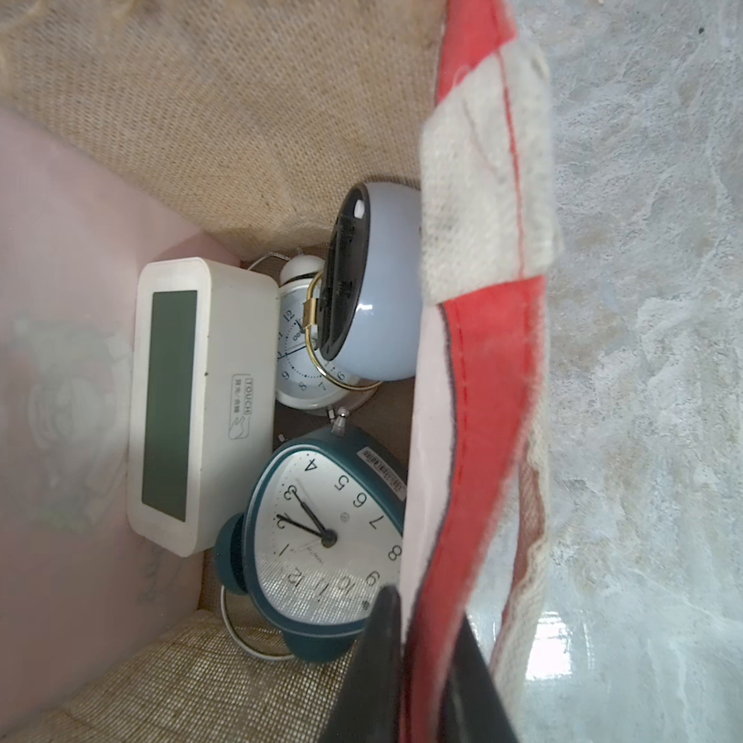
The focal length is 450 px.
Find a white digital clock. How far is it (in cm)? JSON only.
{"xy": [189, 401], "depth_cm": 23.4}
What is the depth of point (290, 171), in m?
0.202
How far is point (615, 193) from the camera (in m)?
0.335
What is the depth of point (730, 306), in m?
0.318
